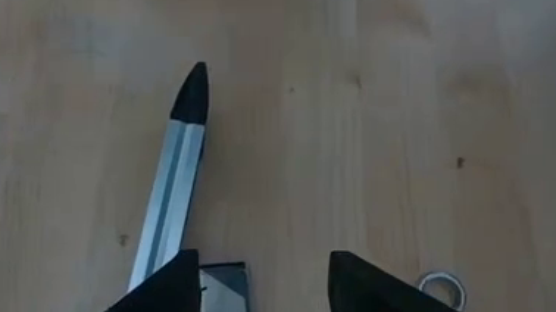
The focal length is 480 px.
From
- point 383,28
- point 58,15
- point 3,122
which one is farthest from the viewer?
point 383,28

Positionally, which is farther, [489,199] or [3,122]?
[489,199]

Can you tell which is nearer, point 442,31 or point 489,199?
point 489,199

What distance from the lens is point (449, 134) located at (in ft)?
0.889

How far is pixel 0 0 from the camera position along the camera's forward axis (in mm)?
251

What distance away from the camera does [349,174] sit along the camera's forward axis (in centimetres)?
24.9

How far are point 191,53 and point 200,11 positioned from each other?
0.030m

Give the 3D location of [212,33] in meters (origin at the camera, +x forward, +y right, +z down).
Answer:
(0.269, -0.037, -0.068)

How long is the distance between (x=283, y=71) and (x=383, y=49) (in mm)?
62

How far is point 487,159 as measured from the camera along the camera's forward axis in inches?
10.59

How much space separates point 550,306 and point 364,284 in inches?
7.80

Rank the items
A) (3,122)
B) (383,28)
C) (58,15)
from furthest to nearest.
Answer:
(383,28)
(58,15)
(3,122)

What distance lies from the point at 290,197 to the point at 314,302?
0.051m

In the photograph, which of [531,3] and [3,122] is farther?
[531,3]

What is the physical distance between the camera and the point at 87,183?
0.715ft

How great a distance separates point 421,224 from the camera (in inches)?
9.65

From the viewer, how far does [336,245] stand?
0.231 meters

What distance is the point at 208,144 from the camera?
0.786ft

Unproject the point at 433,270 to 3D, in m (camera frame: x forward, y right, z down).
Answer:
(0.236, 0.073, 0.055)

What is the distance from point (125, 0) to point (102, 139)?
88mm

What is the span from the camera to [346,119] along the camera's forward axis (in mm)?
262

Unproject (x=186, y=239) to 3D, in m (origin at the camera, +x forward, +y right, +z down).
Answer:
(0.217, -0.043, 0.039)

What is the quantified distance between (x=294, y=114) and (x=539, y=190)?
134 millimetres
